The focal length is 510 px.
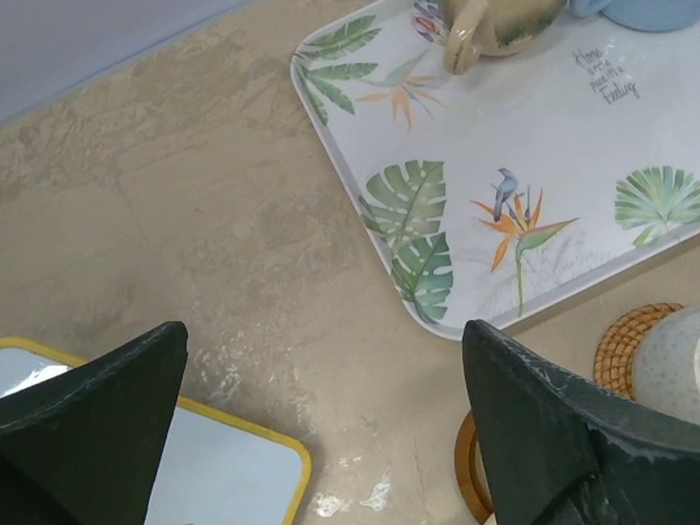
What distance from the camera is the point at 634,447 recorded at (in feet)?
0.201

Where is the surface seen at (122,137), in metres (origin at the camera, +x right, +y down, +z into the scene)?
(-0.214, -0.117, 0.472)

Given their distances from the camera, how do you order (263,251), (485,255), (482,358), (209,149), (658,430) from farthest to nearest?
1. (209,149)
2. (263,251)
3. (485,255)
4. (482,358)
5. (658,430)

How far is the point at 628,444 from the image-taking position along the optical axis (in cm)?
6.3

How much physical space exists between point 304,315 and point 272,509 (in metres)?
0.137

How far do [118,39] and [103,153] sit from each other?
0.124 metres

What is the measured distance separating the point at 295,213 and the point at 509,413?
33.5 cm

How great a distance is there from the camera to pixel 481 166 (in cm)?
40.6

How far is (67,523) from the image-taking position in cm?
8.6

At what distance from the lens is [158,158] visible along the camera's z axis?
460mm

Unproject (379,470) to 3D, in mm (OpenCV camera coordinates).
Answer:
(21, 145, 358)

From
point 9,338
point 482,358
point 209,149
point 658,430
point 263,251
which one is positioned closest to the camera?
point 658,430

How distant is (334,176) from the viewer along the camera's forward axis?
16.86 inches

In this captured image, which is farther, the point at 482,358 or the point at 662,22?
the point at 662,22

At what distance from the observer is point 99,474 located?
0.317 ft

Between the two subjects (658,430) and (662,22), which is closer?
(658,430)

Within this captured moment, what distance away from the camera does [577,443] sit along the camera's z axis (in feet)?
0.247

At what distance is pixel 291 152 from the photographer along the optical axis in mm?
441

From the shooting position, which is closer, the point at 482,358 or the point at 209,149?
the point at 482,358

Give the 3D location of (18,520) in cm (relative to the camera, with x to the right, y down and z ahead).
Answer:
(-4.8, 3.7, 7.3)

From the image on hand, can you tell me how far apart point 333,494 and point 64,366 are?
0.641 ft

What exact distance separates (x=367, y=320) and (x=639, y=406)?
307mm

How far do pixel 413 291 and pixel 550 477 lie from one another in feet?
0.993
